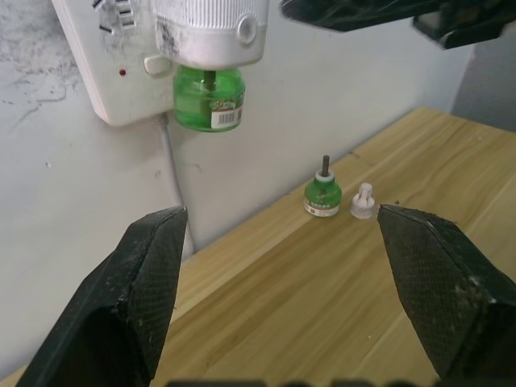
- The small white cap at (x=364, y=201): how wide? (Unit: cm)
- Probably around 2.6 cm.
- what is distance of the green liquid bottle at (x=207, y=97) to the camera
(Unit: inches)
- Maybe 7.1 in.
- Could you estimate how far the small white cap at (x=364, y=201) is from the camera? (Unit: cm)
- Maybe 37.0 cm.
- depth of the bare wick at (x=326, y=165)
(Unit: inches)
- 14.1 in or so.
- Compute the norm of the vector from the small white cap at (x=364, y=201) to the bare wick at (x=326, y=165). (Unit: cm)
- Estimated: 6.3 cm.
